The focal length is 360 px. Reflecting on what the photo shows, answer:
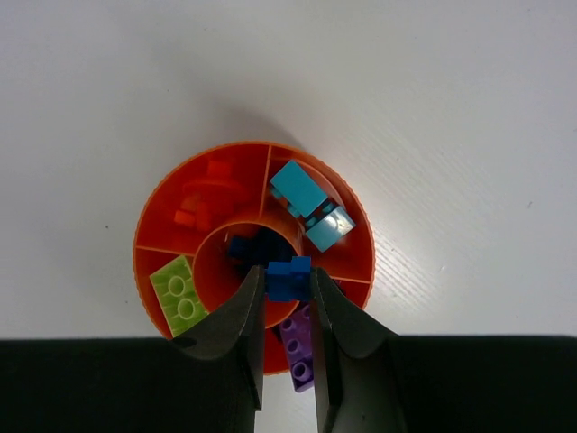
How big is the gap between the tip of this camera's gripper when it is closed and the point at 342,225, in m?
0.106

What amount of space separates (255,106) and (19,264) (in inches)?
9.91

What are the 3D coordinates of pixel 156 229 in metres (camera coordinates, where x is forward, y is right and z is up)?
(0.230, -0.090, -0.006)

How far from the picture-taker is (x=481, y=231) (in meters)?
0.309

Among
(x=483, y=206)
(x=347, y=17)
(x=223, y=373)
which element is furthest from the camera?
(x=483, y=206)

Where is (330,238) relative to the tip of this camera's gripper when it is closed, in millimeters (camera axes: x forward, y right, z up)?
(100, 28, 9)

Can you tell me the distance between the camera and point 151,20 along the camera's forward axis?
0.283 meters

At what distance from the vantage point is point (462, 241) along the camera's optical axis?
0.310 metres

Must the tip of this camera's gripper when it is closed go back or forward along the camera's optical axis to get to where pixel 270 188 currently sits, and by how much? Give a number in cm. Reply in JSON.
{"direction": "forward", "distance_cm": 6.7}

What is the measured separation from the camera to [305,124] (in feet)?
0.968

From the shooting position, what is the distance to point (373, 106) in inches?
11.55

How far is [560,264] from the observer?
0.314 metres

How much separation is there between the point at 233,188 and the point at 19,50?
22.2 cm

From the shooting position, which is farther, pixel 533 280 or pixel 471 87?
pixel 533 280

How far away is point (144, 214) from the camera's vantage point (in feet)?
0.694

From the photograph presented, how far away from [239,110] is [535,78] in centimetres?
24.7

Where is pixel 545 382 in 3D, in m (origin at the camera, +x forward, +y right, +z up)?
(0.032, 0.023, -0.014)

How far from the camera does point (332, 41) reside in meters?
0.286

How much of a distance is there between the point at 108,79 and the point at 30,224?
0.143 metres

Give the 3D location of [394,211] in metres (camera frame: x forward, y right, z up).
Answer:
(0.306, 0.086, 0.008)

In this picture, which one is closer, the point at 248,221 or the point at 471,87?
the point at 248,221

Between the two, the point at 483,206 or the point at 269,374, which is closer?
the point at 269,374

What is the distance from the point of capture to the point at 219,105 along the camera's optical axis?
293 millimetres

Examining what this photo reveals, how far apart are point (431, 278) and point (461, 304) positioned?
1.49 inches

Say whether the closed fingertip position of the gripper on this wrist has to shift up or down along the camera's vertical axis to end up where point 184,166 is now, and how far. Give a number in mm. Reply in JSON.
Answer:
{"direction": "up", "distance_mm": 54}

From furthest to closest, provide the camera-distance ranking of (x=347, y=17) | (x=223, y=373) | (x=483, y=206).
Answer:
1. (x=483, y=206)
2. (x=347, y=17)
3. (x=223, y=373)

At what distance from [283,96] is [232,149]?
0.347 ft
